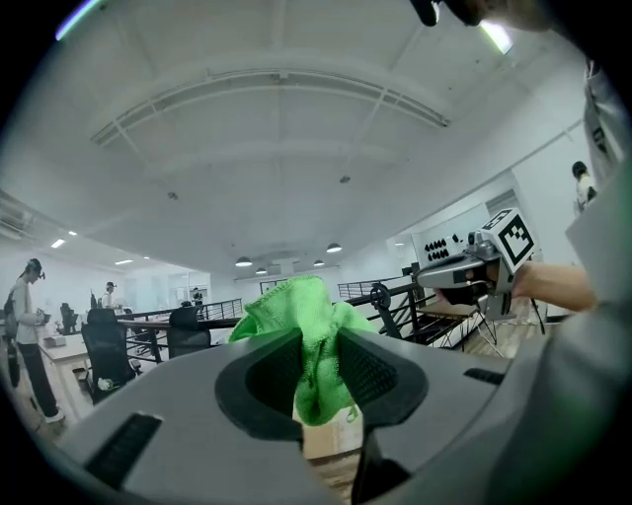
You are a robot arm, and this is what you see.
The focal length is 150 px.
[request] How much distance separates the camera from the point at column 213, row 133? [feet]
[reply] 5.5
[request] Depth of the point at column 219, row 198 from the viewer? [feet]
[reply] 10.3
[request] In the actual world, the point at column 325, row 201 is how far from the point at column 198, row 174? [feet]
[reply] 10.3
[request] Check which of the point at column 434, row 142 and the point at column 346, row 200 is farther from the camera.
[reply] point at column 346, row 200
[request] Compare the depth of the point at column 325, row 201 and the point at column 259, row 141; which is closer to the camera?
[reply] point at column 259, row 141
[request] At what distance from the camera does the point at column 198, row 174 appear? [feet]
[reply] 7.6
